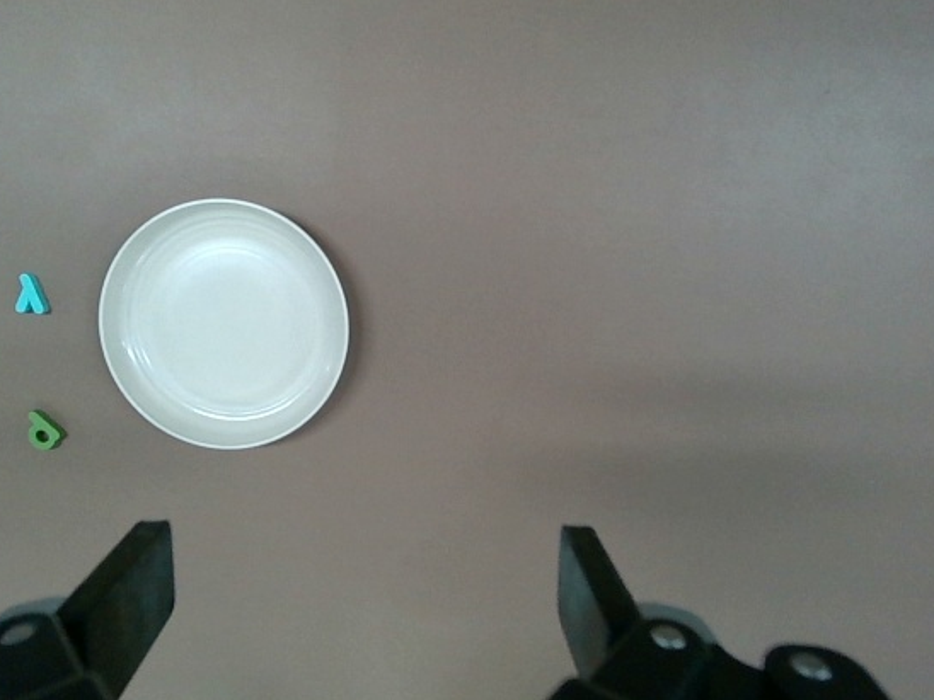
The true width of the plate @ [224, 302] is eight inches.
The plate @ [224, 302] lies at roughly twenty-one inches from the camera.
